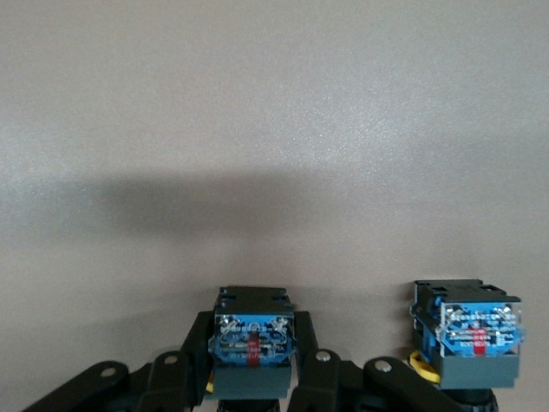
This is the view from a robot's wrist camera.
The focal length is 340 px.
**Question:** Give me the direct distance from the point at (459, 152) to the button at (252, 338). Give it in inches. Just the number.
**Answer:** 4.8

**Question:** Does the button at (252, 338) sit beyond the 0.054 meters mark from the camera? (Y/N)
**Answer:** Y

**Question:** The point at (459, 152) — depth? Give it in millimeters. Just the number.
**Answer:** 152

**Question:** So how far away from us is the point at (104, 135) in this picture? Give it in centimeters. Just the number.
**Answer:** 15.1

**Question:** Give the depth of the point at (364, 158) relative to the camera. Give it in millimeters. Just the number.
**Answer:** 152

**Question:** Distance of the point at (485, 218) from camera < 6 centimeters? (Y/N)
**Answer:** N

